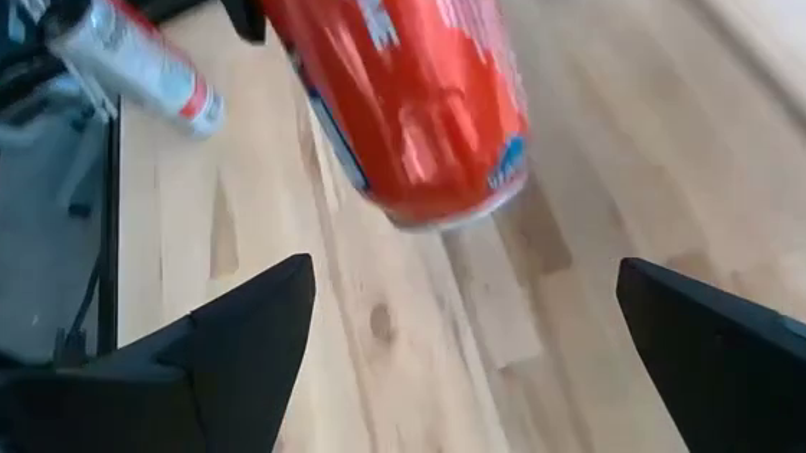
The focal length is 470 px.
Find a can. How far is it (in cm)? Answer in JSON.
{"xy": [395, 65], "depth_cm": 11.9}
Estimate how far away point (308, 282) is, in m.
0.10
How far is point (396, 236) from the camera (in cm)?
38.6
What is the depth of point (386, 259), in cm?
38.0
